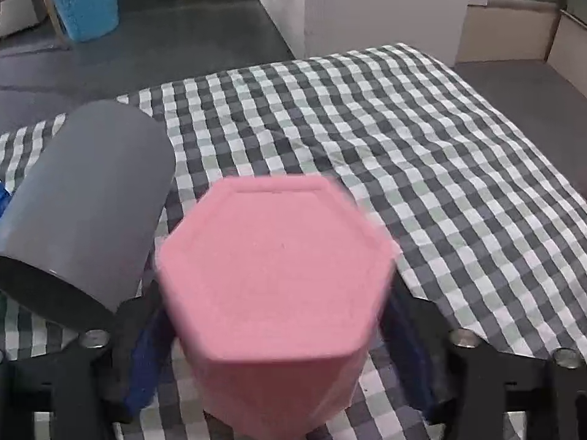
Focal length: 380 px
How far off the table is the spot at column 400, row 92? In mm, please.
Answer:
0 millimeters
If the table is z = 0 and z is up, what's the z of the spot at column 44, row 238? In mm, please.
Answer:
65 millimeters
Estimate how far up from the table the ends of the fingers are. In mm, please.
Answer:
45 millimeters
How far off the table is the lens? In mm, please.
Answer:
163 millimeters
